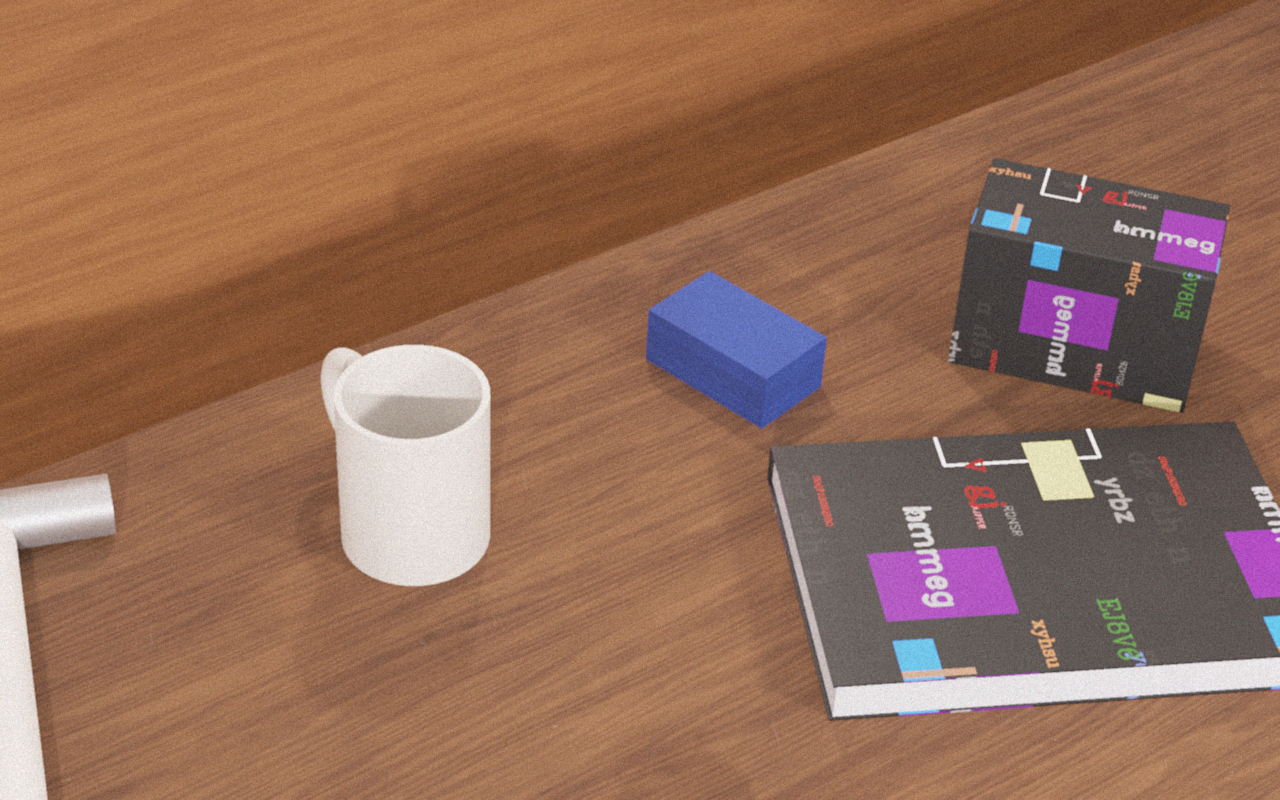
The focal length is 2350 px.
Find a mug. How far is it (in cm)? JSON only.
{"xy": [410, 483], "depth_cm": 99.0}
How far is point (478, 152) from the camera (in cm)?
148.7
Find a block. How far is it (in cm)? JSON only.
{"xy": [735, 348], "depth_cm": 111.6}
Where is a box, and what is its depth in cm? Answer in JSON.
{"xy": [1087, 284], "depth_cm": 111.1}
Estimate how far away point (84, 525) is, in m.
1.03
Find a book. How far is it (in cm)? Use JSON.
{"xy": [1032, 567], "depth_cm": 102.2}
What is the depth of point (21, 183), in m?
1.29
